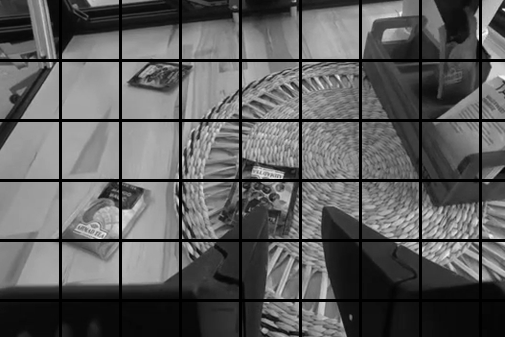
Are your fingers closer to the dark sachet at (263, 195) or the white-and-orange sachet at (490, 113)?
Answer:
The dark sachet.
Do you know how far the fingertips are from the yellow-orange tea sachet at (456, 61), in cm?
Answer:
Approximately 29.5 cm.
